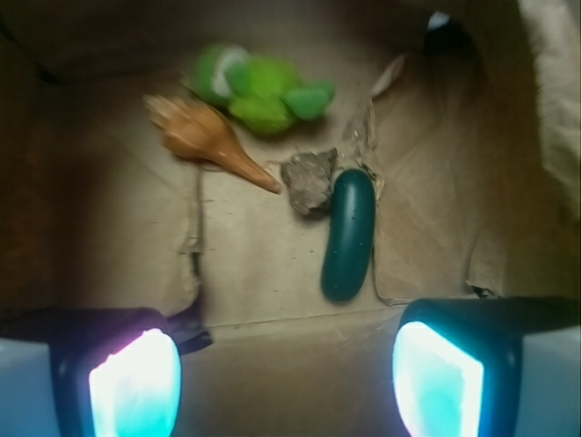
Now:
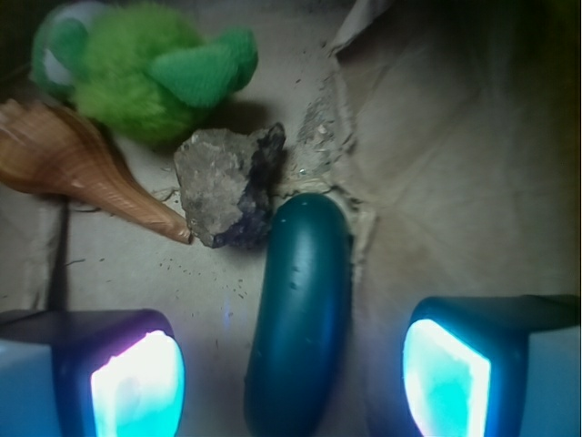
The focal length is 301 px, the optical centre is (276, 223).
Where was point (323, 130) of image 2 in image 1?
[357, 134]
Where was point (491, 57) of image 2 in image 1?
[450, 102]
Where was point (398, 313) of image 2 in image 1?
[393, 234]
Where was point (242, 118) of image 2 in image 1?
[311, 123]
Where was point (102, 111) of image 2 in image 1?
[251, 115]
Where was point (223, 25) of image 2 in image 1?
[299, 63]
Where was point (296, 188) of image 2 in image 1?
[341, 166]
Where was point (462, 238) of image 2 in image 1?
[426, 197]
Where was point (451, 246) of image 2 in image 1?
[421, 201]
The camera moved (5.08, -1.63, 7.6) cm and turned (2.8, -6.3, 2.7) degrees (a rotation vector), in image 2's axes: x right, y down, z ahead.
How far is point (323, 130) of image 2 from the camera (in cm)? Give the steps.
Match in image 1: (357, 134)
Lens distortion: small
Without the rotation = (357, 134) rotated by (-2.8, 6.3, -2.7) degrees = (388, 142)
Parallax in x = 388 - 323 = 65 px
Pixels from centre = 388 - 276 = 112 px
Depth = (focal length · move right - pixels from centre · move ahead) / parallax = (301 · 5.08 - 112 · 7.6) / 65 = (1529.08 - 851.2) / 65 = 677.88 / 65 = 10.4 cm
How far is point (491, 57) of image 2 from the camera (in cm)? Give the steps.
Match in image 1: (450, 102)
Lens distortion: too large to triangulate
Estimated depth ≈ 8.9 cm
